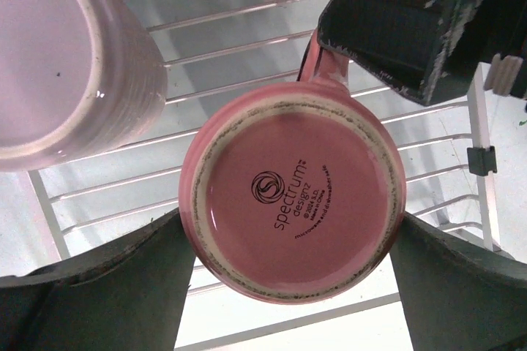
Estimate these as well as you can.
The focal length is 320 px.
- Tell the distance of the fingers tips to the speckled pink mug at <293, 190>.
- 3.9 cm
